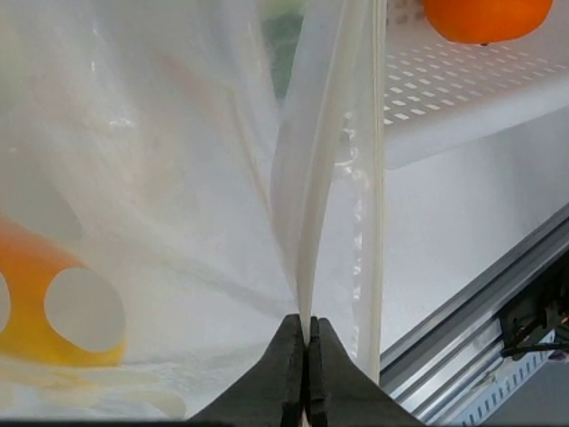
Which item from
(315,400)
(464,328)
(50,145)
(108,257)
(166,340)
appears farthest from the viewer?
(464,328)

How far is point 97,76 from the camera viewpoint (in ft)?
0.926

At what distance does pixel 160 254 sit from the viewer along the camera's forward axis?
32.2 centimetres

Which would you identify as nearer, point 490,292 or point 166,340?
point 166,340

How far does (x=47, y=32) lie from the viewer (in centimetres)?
26.7

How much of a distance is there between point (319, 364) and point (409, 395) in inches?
15.55

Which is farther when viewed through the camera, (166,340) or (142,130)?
(166,340)

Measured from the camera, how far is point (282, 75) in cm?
30.8

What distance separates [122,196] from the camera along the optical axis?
0.302 metres

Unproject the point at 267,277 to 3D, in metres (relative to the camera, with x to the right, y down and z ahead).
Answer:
(-0.011, 0.042, 0.353)

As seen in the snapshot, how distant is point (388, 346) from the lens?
1.419 ft

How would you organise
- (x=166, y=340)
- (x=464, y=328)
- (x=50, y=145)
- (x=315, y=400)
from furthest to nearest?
(x=464, y=328), (x=166, y=340), (x=50, y=145), (x=315, y=400)

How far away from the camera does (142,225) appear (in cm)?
31.2

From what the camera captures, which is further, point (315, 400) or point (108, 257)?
point (108, 257)

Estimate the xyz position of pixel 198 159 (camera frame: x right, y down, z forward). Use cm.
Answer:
(-4.9, -3.0, 31.7)

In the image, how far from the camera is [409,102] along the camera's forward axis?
0.277 metres

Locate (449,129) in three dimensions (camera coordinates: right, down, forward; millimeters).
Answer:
(80, -41, 261)

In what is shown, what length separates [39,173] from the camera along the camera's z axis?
0.912 ft

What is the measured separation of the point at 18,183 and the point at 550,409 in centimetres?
60.2

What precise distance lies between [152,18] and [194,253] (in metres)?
0.132

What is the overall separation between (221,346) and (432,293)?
0.624 ft

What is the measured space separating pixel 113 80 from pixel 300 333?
8.21 inches

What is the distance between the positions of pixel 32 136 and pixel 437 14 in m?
0.236
